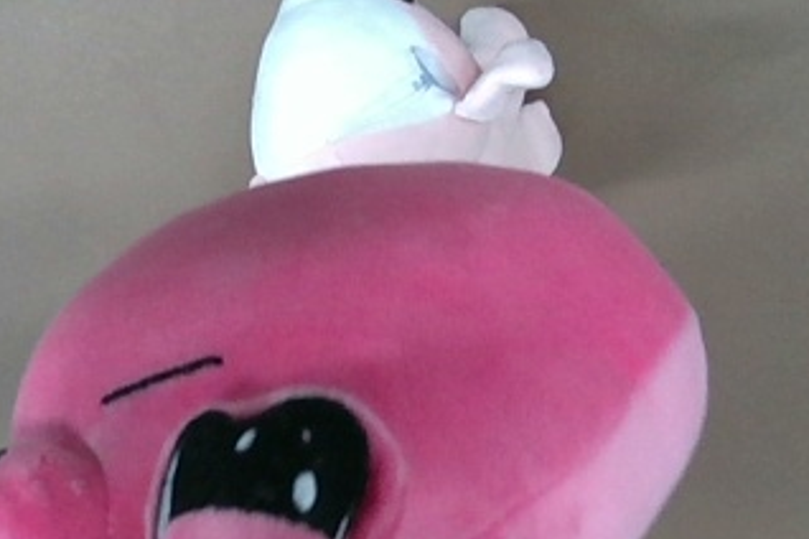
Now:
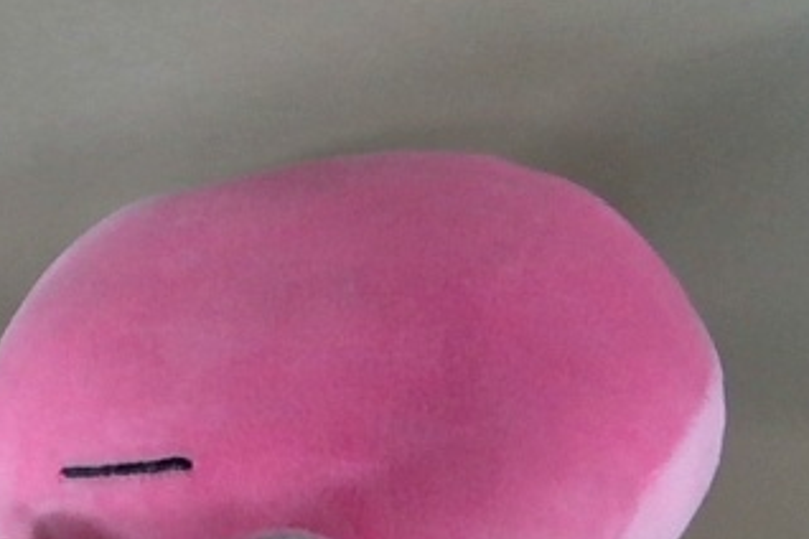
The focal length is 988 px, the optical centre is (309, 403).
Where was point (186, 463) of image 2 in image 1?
moved
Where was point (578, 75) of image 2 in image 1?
out of view
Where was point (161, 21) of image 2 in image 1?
out of view
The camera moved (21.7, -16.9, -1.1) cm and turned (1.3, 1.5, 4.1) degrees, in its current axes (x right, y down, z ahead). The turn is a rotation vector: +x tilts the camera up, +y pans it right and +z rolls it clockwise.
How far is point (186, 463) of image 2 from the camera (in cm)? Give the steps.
In image 1: it moved, so can't triangulate
Depth ≈ 19.1 cm
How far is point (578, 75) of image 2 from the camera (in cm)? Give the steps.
In image 1: out of view, so can't triangulate
Depth ≈ 37.7 cm
